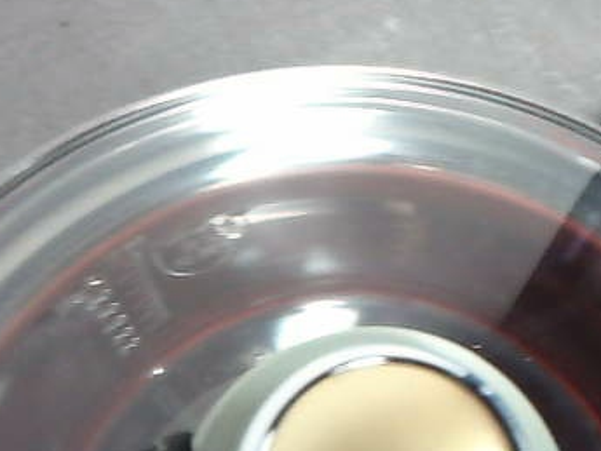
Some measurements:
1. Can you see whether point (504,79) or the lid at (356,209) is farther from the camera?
point (504,79)
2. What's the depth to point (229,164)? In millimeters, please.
214 millimeters
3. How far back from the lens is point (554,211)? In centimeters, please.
21.0 centimeters
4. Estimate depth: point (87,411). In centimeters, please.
22.5 centimeters
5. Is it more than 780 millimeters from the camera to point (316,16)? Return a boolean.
false
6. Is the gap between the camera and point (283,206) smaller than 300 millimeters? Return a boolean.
true
